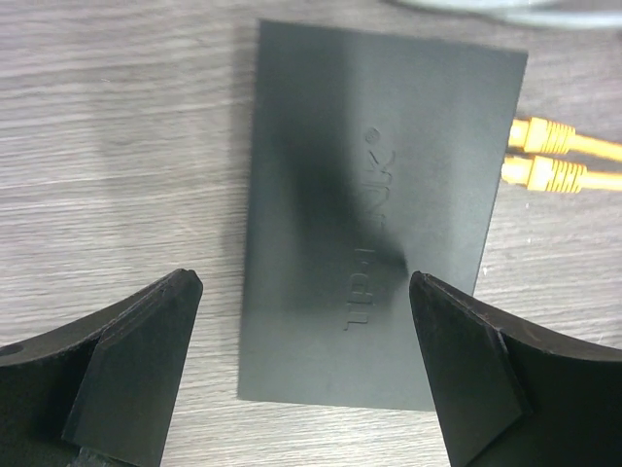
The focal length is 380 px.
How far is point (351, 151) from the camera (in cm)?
14.4
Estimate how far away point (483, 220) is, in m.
0.154
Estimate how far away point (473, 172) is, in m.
0.149
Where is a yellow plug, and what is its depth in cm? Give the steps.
Position in the image: (540, 174)
Edges: (560, 192), (563, 161)
Size in pixels = √((563 - 560)² + (192 - 161)²) = 31 px
Physical size ≈ 1.3 cm
Distance = focal length · physical size / size in pixels = 380 · 1.3 / 31 = 15.9 cm
